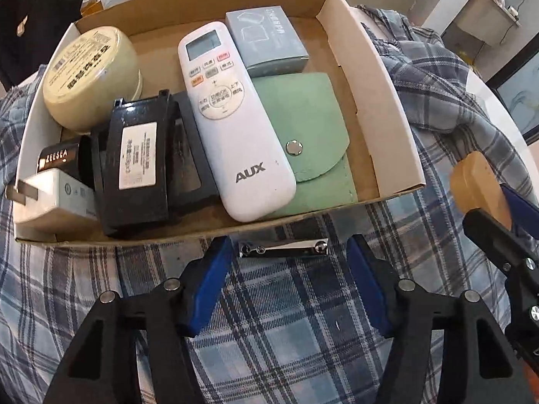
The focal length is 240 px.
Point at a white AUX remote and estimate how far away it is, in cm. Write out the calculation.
Pixel: (232, 121)
Edge pixels: (199, 134), (264, 108)
Apparent size = √((264 − 199)² + (134 − 108)²) = 70 px
Real size ≈ 3.9 cm
Depth = focal length × real size / apparent size = 240 × 3.9 / 70 = 13.4 cm
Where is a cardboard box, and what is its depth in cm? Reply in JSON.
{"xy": [370, 80], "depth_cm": 14.4}
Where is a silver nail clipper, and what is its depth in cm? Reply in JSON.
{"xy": [283, 247], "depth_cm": 12.5}
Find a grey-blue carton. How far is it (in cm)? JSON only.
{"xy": [265, 37], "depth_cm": 14.4}
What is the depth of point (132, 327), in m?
0.055
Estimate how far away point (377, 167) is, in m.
0.150
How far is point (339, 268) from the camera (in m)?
0.131
